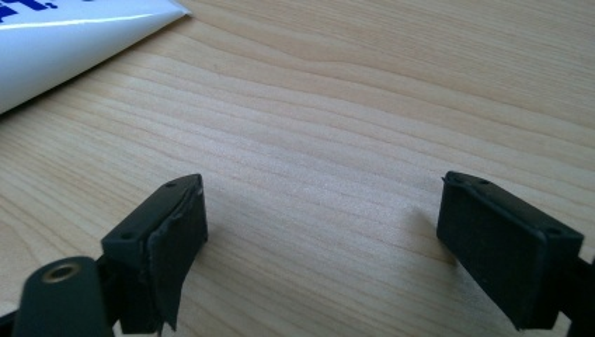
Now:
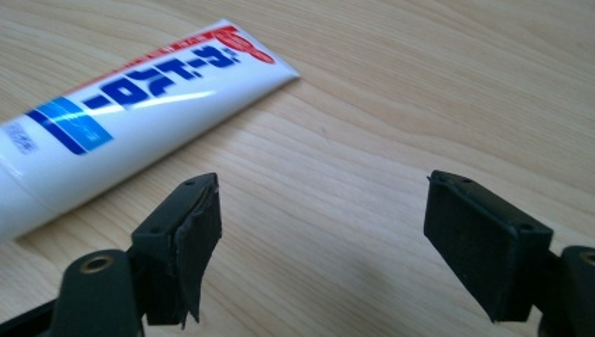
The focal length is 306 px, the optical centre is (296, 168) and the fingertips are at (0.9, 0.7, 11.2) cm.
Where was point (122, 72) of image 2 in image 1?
out of view
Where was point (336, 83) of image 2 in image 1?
[233, 19]
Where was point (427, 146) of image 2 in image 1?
[331, 73]
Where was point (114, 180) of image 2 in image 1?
out of view
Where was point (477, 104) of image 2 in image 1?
[388, 28]
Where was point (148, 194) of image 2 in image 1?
[16, 157]
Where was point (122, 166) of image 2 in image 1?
out of view
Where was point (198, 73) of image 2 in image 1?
[53, 5]
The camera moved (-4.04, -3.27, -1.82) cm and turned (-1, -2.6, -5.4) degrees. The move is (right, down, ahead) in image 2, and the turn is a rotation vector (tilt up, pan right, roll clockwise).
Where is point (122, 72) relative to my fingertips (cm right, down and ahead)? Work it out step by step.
Same point in image 1: out of view, so can't triangulate
Depth by eye ≈ 13.6 cm
Right of the camera = (x − centre x) × depth ÷ focal length = (122 − 296) × 13.6 ÷ 306 = -7.7 cm
Down from the camera = (y − centre y) × depth ÷ focal length = (72 − 168) × 13.6 ÷ 306 = -4.3 cm
Offset = (right, down, depth) − fingertips = (-7.7, -4.3, 13.6) − (0.9, 0.7, 11.2) = (-8.6, -5.0, 2.4) cm
Between the fingers? no
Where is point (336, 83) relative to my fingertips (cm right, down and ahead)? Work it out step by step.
Same point in image 1: (233, 19)
Lens distortion: small
With the camera's turn undone = (233, 19) rotated by (1, 2.6, 5.4) degrees = (261, 9)
Shift in x = 261 − 336 = -75 px
Pixels from centre = 261 − 296 = -35 px
Depth = (focal length × move right − pixels from centre × move ahead) ÷ shift = (306 × (-4.04) − (-35) × (-1.82)) ÷ (-75) = (-1236.24 − 63.7) ÷ (-75) = -1299.94 ÷ (-75) = 17.3 cm
Right of the camera = (x − centre x) × depth ÷ focal length = (336 − 296) × 17.3 ÷ 306 = 2.3 cm
Down from the camera = (y − centre y) × depth ÷ focal length = (83 − 168) × 17.3 ÷ 306 = -4.8 cm
Offset = (right, down, depth) − fingertips = (2.3, -4.8, 17.3) − (0.9, 0.7, 11.2) = (1.4, -5.5, 6.1) cm
Between the fingers? no
